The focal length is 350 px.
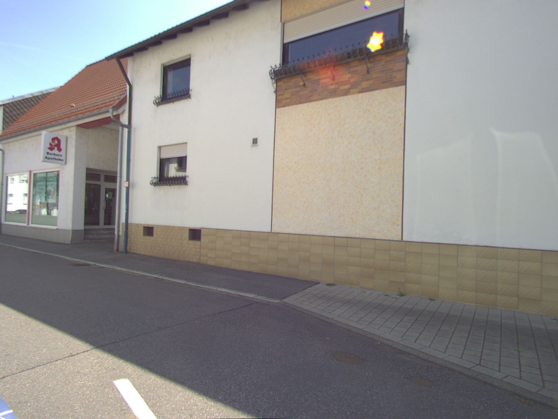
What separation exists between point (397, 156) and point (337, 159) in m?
1.31

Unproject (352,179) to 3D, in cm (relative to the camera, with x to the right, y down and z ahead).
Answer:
(160, -64, 779)

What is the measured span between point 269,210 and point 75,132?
35.2 feet

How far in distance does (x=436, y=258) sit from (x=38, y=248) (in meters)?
14.3

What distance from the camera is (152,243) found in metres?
11.4

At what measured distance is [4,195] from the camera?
61.6 ft

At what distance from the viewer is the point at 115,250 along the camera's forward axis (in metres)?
12.3

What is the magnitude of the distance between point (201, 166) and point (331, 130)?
4.16m

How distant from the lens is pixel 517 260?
6.19 metres

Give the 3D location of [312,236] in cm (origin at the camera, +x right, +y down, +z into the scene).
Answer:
(78, 61, 822)

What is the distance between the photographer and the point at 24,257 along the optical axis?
428 inches

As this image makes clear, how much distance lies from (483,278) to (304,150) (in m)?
4.41

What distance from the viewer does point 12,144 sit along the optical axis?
18.2 m

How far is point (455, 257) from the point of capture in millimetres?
6667

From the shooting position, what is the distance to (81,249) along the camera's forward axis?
13.3m

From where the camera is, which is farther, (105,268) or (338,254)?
(105,268)

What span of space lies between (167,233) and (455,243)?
8088 mm

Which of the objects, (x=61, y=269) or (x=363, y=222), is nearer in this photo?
(x=363, y=222)

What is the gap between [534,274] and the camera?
19.9 feet

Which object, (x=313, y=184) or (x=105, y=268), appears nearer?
(x=313, y=184)

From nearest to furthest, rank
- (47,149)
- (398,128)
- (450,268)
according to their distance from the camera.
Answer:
(450,268) < (398,128) < (47,149)

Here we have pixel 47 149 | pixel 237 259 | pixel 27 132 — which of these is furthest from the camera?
pixel 27 132

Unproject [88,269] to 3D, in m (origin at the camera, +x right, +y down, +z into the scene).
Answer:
(-5.34, 1.62, 9.42)
